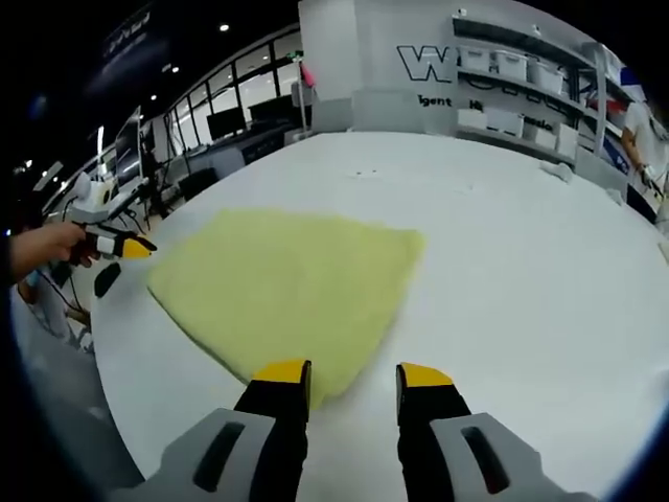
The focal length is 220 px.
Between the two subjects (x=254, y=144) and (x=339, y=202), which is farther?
(x=254, y=144)

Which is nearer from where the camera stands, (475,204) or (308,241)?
(308,241)

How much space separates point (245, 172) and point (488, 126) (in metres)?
2.095

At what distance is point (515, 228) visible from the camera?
252mm

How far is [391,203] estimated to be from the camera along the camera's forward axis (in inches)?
12.88

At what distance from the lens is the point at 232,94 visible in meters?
3.056

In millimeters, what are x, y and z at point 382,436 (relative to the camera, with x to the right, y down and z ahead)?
(22, 113, 108)

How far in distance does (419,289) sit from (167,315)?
0.291 m

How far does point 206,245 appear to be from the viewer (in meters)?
0.298

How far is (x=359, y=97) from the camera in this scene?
1146mm

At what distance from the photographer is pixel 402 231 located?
0.268 m

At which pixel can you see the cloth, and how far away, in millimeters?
(282, 282), 221 millimeters

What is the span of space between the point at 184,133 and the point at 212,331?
696.2 cm

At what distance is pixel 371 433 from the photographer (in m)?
0.110

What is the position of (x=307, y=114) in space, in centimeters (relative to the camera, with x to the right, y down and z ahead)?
(-47.1, -175.1, 218.7)

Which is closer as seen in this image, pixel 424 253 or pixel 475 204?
pixel 424 253

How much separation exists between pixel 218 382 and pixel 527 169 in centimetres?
82.4

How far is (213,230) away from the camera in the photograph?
0.333 m
